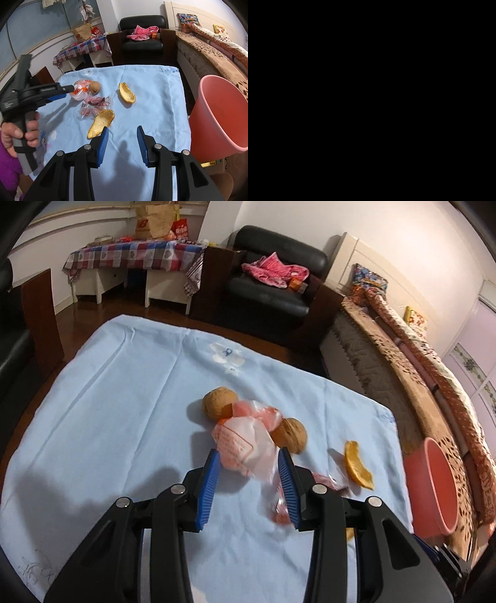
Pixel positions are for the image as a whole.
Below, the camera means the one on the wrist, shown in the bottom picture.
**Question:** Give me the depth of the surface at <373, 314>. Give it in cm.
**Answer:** 106.9 centimeters

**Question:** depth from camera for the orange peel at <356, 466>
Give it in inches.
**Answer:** 7.7 inches

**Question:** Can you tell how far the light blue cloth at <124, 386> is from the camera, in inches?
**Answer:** 7.0 inches

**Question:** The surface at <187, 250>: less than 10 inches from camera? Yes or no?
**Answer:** no

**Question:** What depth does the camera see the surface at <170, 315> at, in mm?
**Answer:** 1179 millimeters

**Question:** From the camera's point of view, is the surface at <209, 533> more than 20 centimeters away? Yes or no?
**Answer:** no

